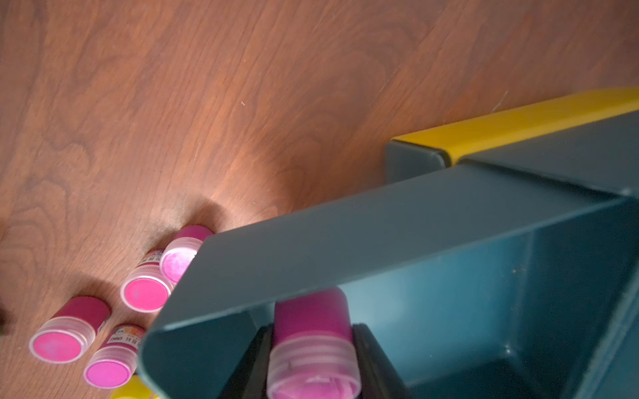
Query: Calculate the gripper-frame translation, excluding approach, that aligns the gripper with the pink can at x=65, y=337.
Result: Left: 18.9 cm, down: 7.2 cm.
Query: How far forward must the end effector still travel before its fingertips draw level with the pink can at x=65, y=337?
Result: Around 4.6 cm.
